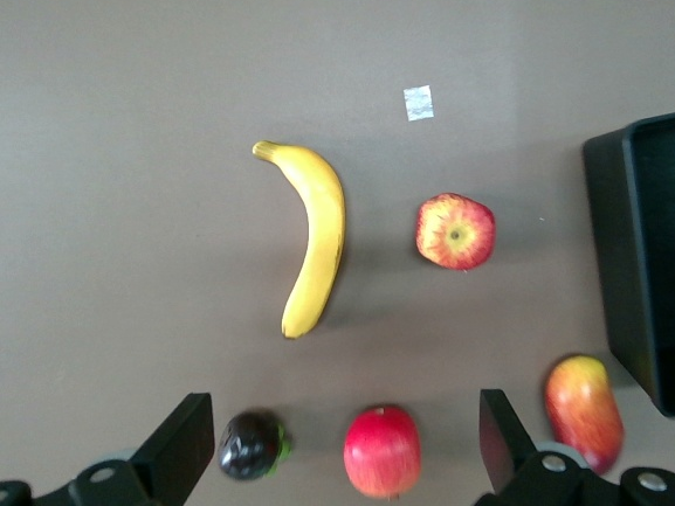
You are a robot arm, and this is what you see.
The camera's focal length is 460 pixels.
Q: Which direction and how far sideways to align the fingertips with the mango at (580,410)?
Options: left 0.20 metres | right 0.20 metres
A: right 0.20 metres
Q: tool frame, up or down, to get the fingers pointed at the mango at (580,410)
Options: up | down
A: down
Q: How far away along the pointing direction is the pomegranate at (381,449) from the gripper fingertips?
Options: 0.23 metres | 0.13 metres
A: 0.23 metres
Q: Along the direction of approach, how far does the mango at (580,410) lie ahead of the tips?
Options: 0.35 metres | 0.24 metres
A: 0.24 metres
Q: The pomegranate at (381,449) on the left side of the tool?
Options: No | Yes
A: No
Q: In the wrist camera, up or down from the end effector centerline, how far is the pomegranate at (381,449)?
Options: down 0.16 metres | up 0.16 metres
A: down 0.16 metres
